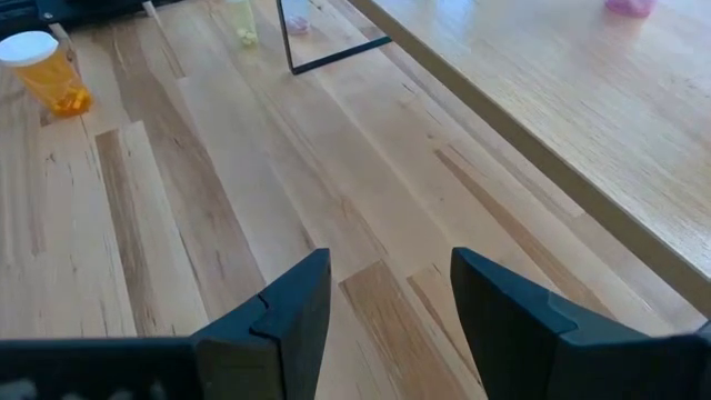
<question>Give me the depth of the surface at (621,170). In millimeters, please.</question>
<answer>127</answer>
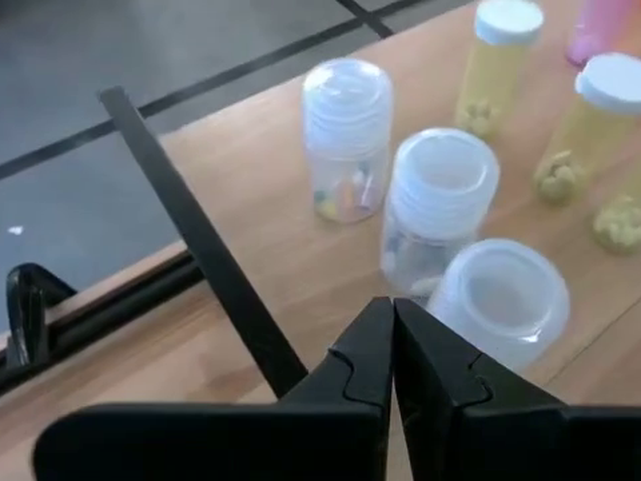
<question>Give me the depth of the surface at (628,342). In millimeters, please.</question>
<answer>296</answer>
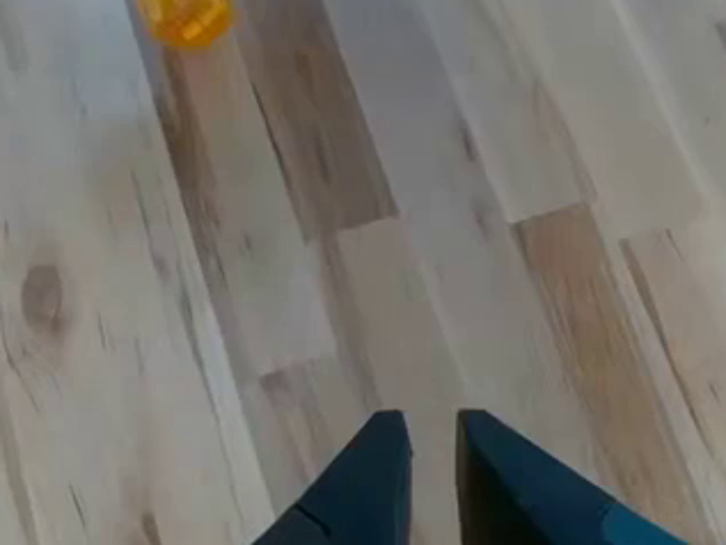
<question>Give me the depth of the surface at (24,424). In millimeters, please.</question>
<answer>291</answer>
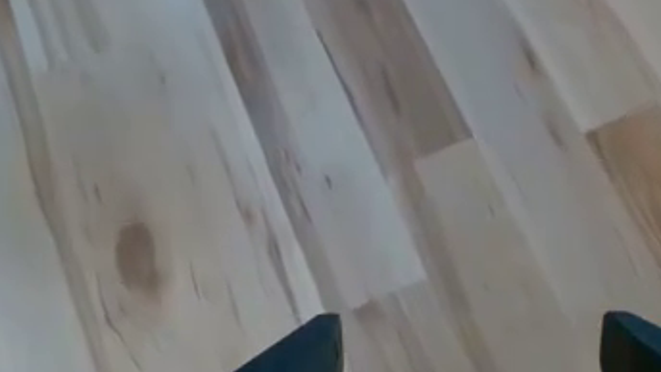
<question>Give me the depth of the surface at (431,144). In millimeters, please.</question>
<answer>271</answer>
